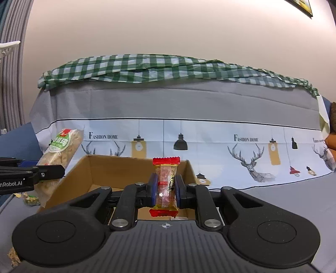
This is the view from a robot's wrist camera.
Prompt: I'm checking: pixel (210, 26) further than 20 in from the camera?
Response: yep

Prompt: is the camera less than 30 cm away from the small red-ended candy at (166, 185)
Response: yep

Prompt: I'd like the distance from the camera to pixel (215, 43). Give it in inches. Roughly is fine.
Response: 27 in

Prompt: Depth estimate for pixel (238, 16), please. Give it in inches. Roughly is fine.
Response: 25 in

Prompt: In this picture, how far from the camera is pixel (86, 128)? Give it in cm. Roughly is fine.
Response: 60 cm

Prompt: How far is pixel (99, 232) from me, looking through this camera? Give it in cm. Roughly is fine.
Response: 5 cm

